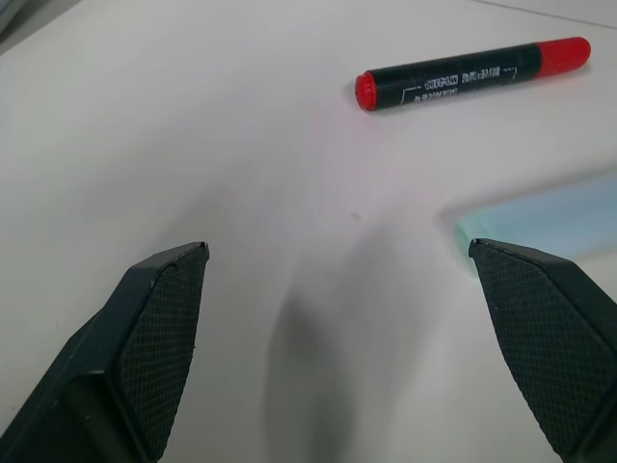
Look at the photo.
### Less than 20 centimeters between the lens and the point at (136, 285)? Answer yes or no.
yes

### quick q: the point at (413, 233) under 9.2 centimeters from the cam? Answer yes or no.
no

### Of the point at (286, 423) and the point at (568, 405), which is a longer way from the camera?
the point at (286, 423)

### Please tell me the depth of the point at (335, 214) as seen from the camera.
about 15.4 centimeters

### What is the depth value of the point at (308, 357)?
about 12.3 centimeters

